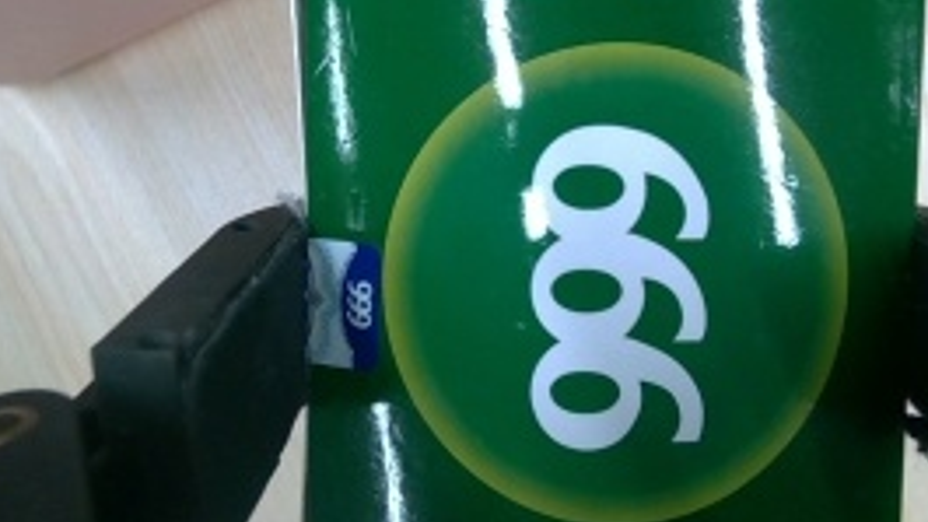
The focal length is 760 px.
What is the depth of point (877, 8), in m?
0.08
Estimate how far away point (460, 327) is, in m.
0.08
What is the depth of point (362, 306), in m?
0.08
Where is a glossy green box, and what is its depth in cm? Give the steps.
Position in the image: (611, 78)
Edges: (384, 256), (903, 260)
Size in the image = √((903 − 384)² + (260 − 256)²) = 519 px
Real size ≈ 5.5 cm
Depth = focal length × real size ÷ size in the image = 760 × 5.5 ÷ 519 = 8.1 cm
